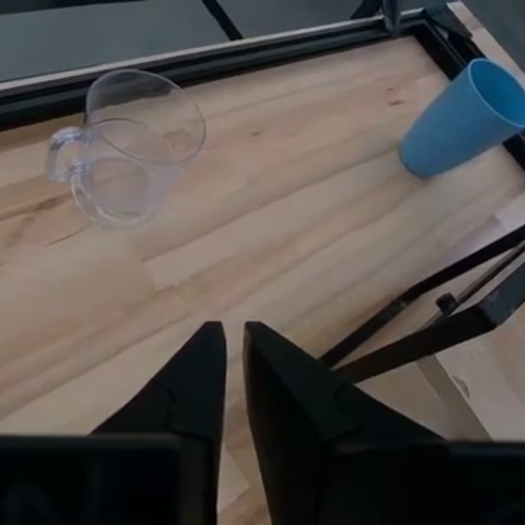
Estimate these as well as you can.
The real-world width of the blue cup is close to 68 mm.
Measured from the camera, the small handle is 261 mm away.
